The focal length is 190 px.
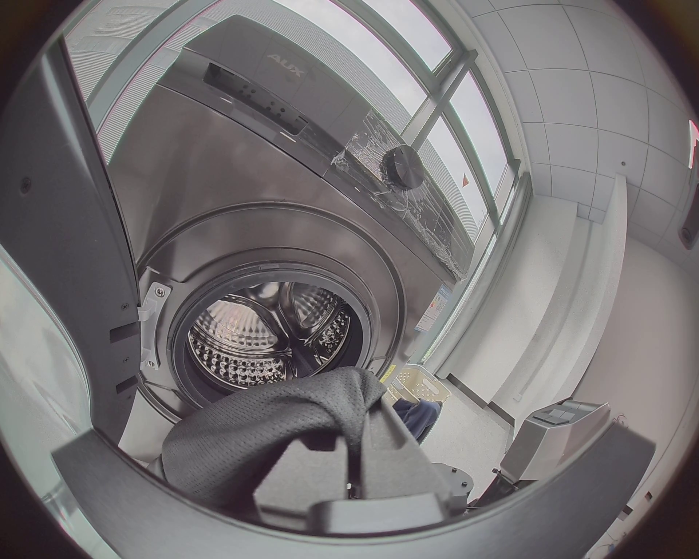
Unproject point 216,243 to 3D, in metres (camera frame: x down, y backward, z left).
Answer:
(-0.037, -0.175, 0.141)

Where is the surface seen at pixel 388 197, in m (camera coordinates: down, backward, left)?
(-0.106, -0.233, -0.052)

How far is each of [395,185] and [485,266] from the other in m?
2.22

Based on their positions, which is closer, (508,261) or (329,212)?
(329,212)

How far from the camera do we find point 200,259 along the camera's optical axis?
17.2 cm

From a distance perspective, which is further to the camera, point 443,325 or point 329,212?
point 443,325

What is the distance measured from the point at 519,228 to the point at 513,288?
785 millimetres

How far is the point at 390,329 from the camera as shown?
0.35m

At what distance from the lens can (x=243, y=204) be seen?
17.0cm

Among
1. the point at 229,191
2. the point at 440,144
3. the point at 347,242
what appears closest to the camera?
the point at 229,191

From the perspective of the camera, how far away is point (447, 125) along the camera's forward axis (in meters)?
1.02

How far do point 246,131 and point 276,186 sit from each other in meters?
0.07

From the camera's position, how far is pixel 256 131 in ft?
0.47

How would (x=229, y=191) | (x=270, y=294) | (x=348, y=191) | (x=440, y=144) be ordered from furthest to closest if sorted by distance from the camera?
1. (x=440, y=144)
2. (x=270, y=294)
3. (x=348, y=191)
4. (x=229, y=191)

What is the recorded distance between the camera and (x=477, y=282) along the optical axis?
6.189ft

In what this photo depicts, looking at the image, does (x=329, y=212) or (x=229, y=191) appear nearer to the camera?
(x=229, y=191)

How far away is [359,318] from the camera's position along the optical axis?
301 mm

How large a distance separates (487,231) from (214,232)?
2.41 metres

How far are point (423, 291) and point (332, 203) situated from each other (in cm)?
24.1

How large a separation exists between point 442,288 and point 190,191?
441 mm

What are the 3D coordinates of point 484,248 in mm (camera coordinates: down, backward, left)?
(-331, -1800, -1485)

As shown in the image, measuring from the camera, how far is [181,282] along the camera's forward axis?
168mm

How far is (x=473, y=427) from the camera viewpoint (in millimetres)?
1180
